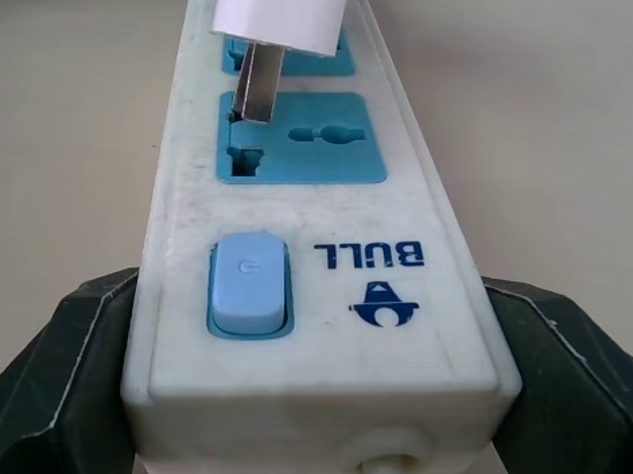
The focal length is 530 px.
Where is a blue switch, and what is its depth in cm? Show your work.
Position in the image: (248, 284)
Opposite edges: (212, 283), (286, 283)
Apparent size = 286 - 212 = 74 px
Actual size: about 1.1 cm
Depth = focal length * actual size / apparent size = 530 * 1.1 / 74 = 7.9 cm
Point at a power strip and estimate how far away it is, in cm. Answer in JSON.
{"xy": [317, 335], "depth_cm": 7.7}
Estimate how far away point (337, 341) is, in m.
0.077
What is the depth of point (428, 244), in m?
0.090
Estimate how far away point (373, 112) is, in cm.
12.0
